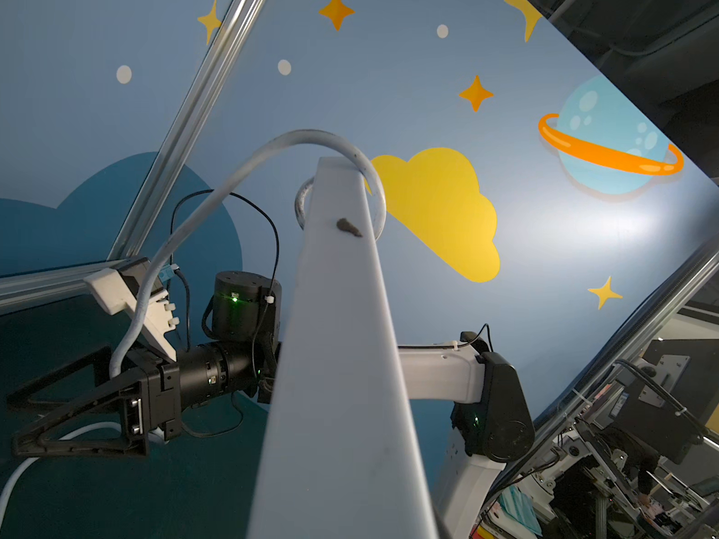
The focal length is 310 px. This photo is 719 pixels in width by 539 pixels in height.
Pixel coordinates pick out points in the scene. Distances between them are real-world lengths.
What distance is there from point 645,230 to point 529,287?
0.854 ft

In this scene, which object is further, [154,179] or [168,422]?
[154,179]

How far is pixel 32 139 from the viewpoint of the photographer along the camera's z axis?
1.216 ft

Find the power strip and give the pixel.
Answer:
(343, 375)

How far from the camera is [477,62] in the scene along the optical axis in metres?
0.619

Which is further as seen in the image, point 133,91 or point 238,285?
point 133,91

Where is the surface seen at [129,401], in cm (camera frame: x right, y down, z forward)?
(-16.5, 8.8, 20.7)

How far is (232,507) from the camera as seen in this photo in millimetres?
435

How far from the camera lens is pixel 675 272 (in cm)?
69.3

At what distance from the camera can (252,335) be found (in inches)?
12.20

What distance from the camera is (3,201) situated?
14.87 inches

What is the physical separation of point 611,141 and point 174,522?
0.966 metres

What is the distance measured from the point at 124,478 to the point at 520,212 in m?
0.802

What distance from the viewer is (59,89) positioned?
0.370 m

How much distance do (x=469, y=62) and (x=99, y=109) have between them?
62.4 centimetres

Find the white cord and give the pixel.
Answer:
(247,170)

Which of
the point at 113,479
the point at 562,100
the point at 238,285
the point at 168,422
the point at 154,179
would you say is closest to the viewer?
the point at 168,422

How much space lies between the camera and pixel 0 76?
315mm

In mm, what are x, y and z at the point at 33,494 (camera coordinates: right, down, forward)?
(-355, 227, 302)
